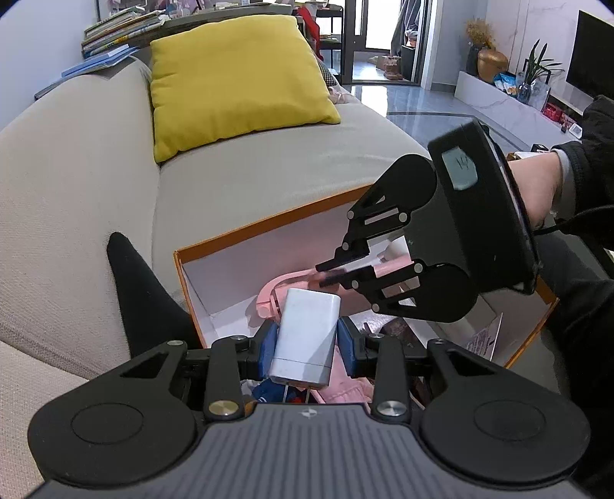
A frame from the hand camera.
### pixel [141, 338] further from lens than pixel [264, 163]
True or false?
False.

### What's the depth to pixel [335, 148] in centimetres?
56.6

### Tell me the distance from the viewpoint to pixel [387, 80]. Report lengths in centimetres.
239.9

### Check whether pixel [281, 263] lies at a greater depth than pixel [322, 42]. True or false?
False.

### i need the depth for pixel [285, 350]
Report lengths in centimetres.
14.1

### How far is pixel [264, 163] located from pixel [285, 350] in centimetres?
45.8

